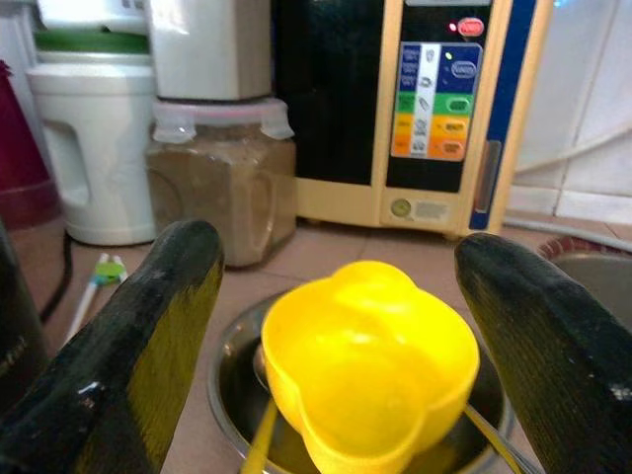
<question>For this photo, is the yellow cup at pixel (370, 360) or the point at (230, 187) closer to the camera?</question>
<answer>The yellow cup at pixel (370, 360).</answer>
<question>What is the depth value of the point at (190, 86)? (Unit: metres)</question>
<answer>0.322 metres.</answer>
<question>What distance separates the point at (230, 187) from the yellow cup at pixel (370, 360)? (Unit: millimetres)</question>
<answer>175 millimetres.</answer>
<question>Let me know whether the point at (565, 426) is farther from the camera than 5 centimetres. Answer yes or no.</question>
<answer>Yes.</answer>
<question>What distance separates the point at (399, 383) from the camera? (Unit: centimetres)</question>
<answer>22.6 centimetres.</answer>
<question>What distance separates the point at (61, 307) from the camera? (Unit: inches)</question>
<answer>11.8 inches.</answer>
